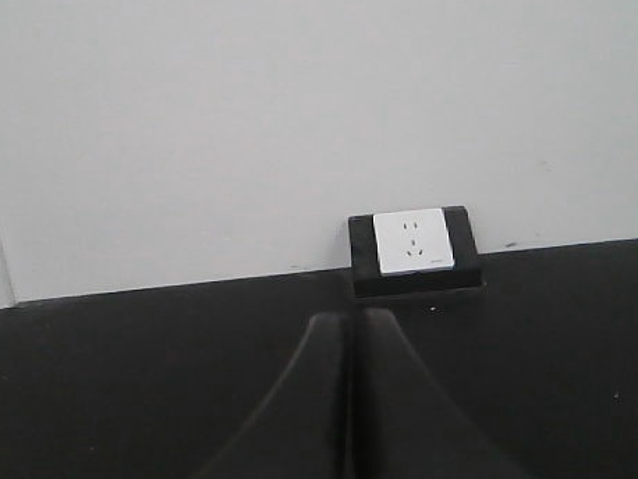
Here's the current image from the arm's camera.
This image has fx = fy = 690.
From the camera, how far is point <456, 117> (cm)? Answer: 79.5 centimetres
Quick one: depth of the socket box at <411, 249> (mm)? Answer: 787 millimetres
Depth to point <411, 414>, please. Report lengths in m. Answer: 0.083 metres
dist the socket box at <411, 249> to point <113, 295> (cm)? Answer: 37.0 centimetres
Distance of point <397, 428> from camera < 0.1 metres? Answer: yes
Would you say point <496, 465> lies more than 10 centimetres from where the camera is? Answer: no
